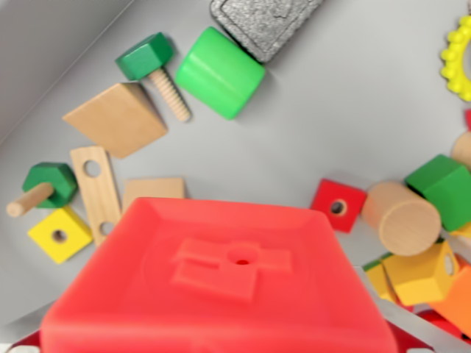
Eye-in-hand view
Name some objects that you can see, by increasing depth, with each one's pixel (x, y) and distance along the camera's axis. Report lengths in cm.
- green cylinder block: [215, 70], 22.8 cm
- gray textured block: [262, 27], 23.4 cm
- green cube block: [151, 54], 23.4 cm
- green toy bolt: [148, 57], 23.5 cm
- natural wooden block: [121, 119], 25.3 cm
- wooden cylinder: [405, 223], 25.8 cm
- yellow toy gear: [458, 82], 26.1 cm
- wooden cylinder: [40, 193], 26.1 cm
- green cube block: [445, 182], 26.2 cm
- yellow square block: [429, 276], 26.6 cm
- green cube block: [62, 178], 27.3 cm
- natural wooden block: [159, 187], 28.2 cm
- wooden strip with holes: [99, 195], 28.7 cm
- red square block: [341, 204], 29.6 cm
- yellow square block: [377, 275], 29.7 cm
- yellow wooden block: [62, 234], 30.1 cm

